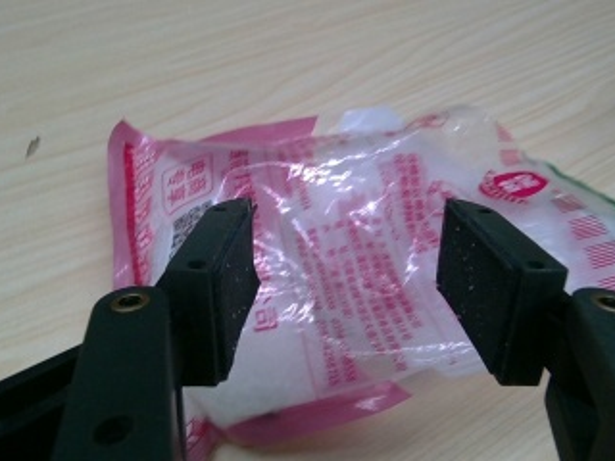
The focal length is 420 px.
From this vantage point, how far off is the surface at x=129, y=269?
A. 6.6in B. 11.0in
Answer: A.
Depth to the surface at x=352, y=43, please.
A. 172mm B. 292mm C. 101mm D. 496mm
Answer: B.
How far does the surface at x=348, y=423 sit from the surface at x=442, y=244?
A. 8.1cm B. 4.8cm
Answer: A.
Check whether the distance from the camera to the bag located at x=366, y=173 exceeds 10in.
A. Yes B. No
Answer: B.
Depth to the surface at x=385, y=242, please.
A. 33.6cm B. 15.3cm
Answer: B.
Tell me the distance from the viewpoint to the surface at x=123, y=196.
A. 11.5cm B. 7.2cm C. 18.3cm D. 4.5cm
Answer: C.
